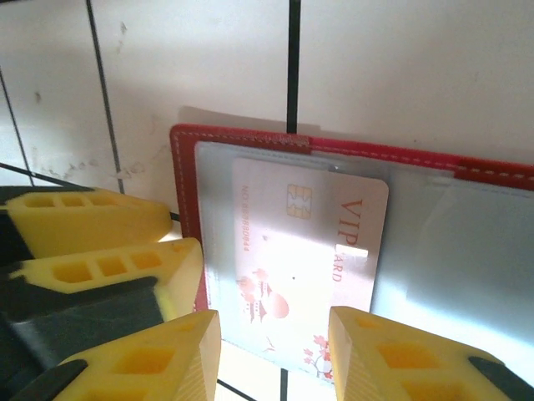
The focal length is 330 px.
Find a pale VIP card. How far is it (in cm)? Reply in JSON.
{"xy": [309, 225], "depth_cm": 11.2}
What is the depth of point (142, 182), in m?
0.164
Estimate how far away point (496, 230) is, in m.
0.087
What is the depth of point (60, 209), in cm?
13.1
